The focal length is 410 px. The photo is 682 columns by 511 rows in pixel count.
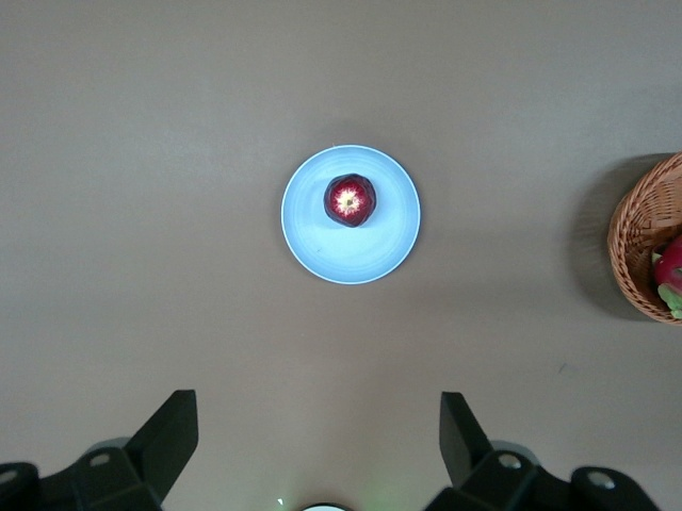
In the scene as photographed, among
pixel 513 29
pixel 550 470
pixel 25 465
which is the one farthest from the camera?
pixel 550 470

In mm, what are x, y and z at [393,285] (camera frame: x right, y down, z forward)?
(76, 40, 639)

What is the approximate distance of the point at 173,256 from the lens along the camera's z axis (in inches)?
25.18

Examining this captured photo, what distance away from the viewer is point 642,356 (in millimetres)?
648

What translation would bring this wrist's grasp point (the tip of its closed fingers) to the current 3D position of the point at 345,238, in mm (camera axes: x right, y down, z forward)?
(12, -94, 455)

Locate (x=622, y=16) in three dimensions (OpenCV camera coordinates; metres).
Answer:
(0.379, -0.332, 0.559)

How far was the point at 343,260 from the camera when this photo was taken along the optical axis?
2.046 feet

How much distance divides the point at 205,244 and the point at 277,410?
297 mm

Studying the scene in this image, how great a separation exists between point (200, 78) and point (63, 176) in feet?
0.852

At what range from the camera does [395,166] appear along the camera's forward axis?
58.5 centimetres

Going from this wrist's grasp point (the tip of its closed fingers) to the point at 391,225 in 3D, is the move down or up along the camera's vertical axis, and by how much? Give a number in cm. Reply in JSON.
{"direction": "up", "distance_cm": 11.4}

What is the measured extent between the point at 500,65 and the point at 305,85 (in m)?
0.276

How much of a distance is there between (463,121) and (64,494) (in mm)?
602

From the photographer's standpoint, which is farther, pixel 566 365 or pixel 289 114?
pixel 566 365

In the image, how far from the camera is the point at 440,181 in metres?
0.607

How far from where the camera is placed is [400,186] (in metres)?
0.595

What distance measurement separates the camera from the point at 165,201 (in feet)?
2.047

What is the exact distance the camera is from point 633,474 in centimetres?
68.7

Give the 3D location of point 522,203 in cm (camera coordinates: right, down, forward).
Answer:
(26.4, -8.3, 61.0)

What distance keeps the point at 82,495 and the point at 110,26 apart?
2.226ft

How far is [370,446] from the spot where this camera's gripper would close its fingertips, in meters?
0.587

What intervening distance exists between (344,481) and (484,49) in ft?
2.349

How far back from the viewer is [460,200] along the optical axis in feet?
2.006

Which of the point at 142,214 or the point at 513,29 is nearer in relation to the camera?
the point at 513,29

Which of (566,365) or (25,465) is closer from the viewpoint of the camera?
(25,465)

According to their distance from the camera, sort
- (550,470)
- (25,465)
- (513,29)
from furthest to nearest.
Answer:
1. (550,470)
2. (513,29)
3. (25,465)

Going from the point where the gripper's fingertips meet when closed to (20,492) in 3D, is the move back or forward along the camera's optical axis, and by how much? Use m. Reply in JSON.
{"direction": "back", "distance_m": 0.071}
